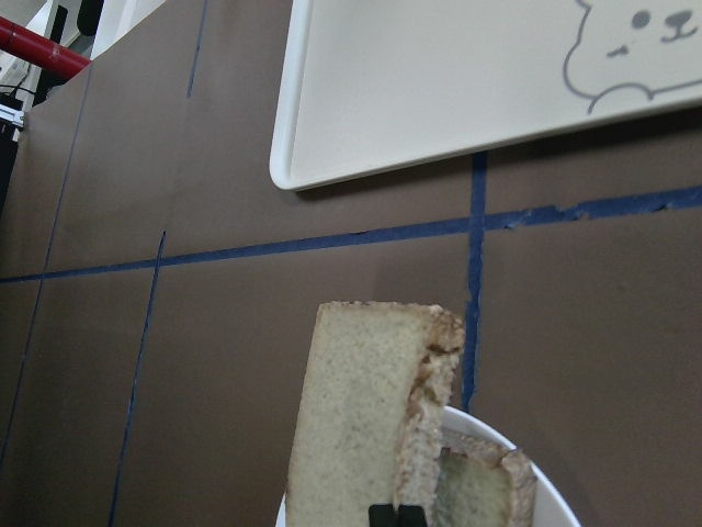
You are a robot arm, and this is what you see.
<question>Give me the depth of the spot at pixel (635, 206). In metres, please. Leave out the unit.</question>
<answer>0.250</answer>
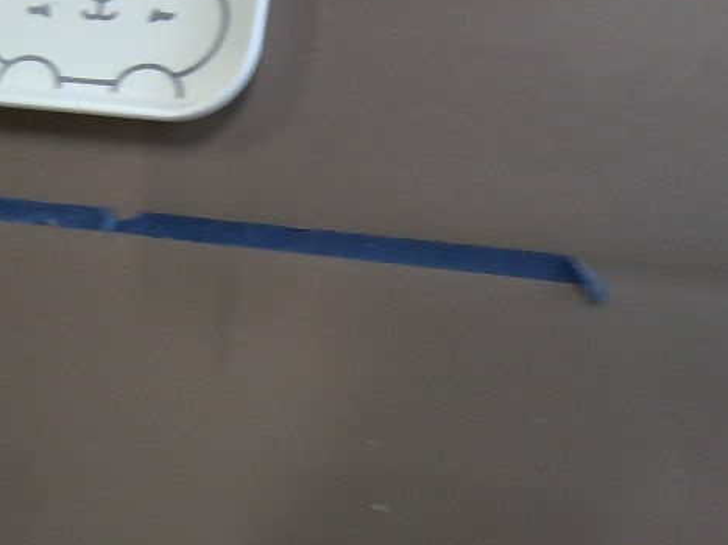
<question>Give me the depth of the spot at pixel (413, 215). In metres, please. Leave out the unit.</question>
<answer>0.274</answer>
